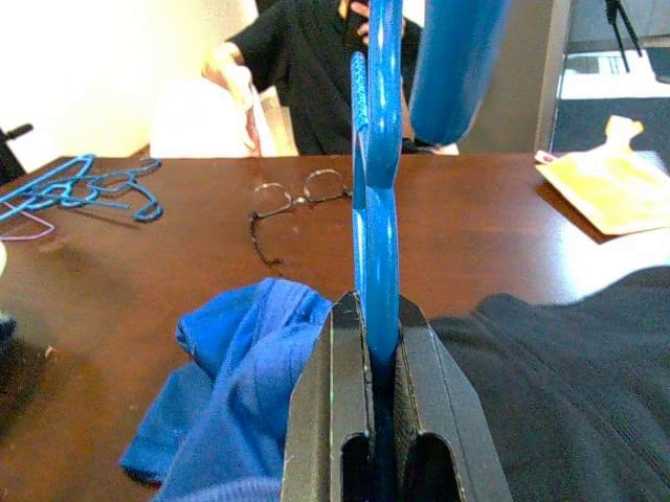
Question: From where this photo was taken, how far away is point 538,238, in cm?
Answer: In camera coordinates, point 538,238 has a depth of 42.2 centimeters.

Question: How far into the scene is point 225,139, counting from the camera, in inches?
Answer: Relative to the camera, point 225,139 sits at a depth of 35.8 inches.

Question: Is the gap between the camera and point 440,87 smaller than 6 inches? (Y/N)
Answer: Y

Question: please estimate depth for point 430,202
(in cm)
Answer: In this image, the depth of point 430,202 is roughly 51.4 centimeters.

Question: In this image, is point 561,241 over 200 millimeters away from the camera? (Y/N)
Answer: Y

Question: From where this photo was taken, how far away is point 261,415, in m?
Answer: Point 261,415 appears at a camera distance of 0.222 meters.

